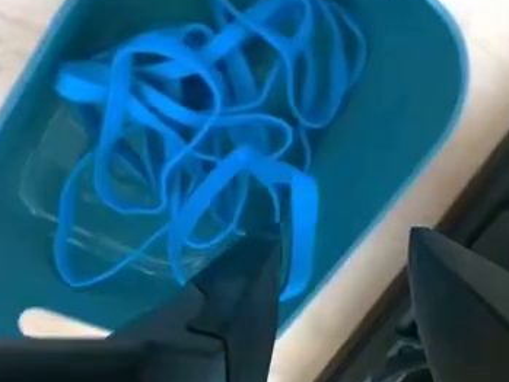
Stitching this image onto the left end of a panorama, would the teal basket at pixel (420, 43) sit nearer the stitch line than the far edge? yes
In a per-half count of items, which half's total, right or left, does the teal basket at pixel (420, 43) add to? right
